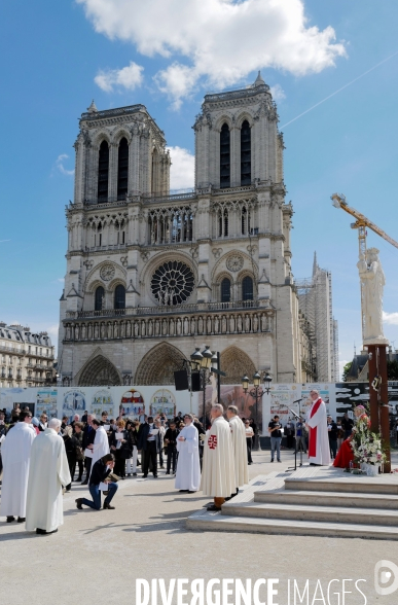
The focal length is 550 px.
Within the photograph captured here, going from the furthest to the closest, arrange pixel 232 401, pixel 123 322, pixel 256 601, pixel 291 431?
pixel 123 322 → pixel 232 401 → pixel 291 431 → pixel 256 601

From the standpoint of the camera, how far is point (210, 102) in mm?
37660

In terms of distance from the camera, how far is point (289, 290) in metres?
33.6

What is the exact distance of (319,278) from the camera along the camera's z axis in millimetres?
57597

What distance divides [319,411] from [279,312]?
2305 centimetres

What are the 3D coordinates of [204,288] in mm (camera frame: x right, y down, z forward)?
(323, -876, 34467)

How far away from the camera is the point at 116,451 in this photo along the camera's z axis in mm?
12213

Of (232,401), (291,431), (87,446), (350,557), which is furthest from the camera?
(232,401)

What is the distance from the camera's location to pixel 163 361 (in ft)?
116

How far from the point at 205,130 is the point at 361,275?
29.1 meters

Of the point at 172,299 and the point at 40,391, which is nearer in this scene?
the point at 40,391

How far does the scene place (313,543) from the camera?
21.0 feet

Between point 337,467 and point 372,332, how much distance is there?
8.41 ft

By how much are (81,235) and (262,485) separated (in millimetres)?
31417

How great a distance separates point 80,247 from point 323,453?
3020 cm

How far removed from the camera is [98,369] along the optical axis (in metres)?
36.8

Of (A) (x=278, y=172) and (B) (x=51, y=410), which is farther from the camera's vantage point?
(A) (x=278, y=172)

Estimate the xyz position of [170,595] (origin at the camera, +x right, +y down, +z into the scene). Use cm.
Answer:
(-25, 253, 474)

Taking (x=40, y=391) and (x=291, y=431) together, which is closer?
(x=291, y=431)

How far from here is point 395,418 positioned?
70.7ft

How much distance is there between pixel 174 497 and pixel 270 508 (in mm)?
2985

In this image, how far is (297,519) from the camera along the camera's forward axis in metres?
7.39

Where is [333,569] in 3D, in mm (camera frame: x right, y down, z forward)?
(1317, 2609, 5358)
